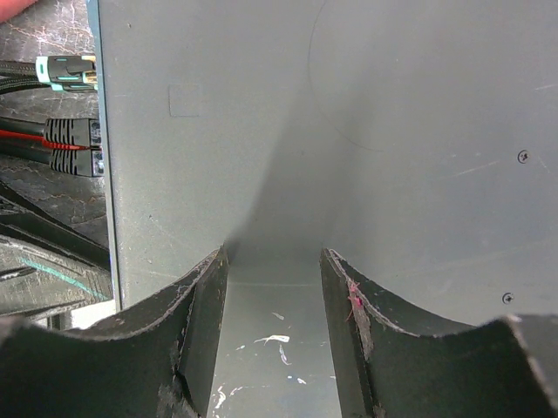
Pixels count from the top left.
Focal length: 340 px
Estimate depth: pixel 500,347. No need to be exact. 4 centimetres
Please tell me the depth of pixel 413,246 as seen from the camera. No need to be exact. 16 centimetres
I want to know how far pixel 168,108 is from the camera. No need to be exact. 14 centimetres
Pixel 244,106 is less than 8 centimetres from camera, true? nope
